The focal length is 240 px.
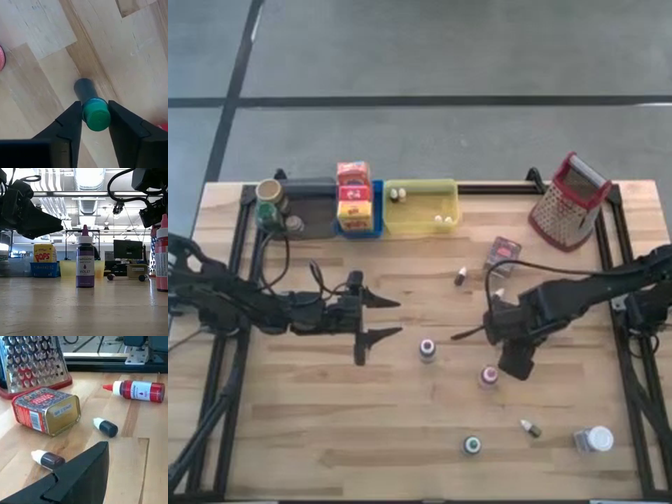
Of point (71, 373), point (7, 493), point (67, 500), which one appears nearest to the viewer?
point (67, 500)

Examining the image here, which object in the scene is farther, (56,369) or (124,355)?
(124,355)

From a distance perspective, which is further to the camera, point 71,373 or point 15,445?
point 71,373

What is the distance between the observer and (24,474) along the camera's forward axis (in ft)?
1.039

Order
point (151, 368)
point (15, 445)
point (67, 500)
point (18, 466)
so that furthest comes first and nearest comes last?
1. point (151, 368)
2. point (15, 445)
3. point (18, 466)
4. point (67, 500)

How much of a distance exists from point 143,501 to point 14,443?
211 mm

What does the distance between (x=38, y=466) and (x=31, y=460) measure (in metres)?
0.019

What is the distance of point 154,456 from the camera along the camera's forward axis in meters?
0.307

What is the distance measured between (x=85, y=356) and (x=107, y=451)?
1.993 feet

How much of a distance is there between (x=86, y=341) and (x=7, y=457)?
371.6 centimetres

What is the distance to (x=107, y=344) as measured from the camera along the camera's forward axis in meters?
3.664

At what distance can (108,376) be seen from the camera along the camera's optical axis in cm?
58.2

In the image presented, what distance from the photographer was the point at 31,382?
1.740ft

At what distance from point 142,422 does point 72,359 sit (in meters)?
0.352

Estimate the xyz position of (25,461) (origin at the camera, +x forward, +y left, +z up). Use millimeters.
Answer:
(339, 72, -53)

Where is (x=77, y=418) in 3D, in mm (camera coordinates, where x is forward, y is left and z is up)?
(411, 8, 3)

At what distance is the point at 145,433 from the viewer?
35.3 cm

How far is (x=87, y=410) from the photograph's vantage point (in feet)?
1.450

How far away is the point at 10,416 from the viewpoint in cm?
45.7

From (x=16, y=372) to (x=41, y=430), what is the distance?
187 millimetres

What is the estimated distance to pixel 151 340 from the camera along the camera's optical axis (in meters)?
0.264

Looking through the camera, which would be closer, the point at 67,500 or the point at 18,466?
the point at 67,500

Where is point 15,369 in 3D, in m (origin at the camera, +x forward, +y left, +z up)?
(0.512, 0.129, 0.098)
